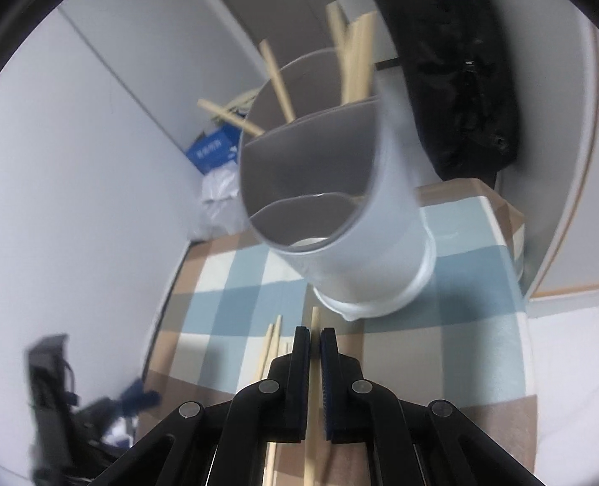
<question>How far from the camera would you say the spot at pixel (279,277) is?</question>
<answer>11.7 in</answer>
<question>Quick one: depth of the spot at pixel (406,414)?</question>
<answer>2.4 in</answer>
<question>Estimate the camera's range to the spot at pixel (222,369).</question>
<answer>10.1 in</answer>
